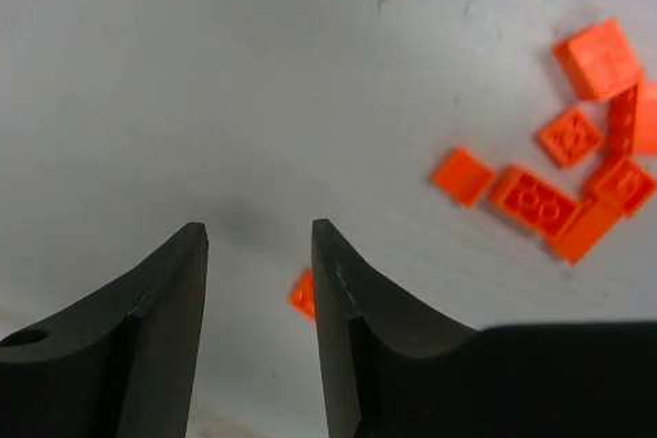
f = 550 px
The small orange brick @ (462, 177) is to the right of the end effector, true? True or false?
true
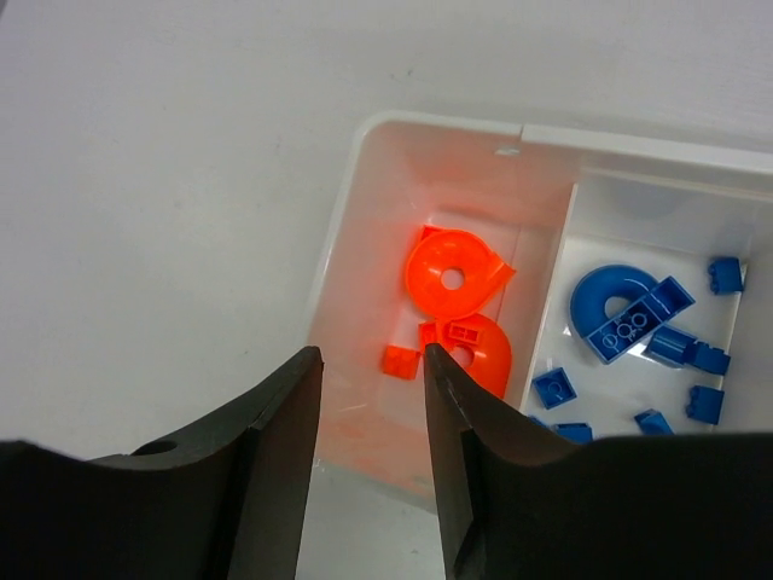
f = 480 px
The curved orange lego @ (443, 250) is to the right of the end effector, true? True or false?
true
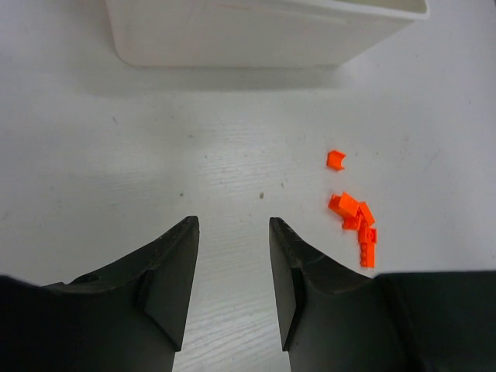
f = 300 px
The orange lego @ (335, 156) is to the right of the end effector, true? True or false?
true
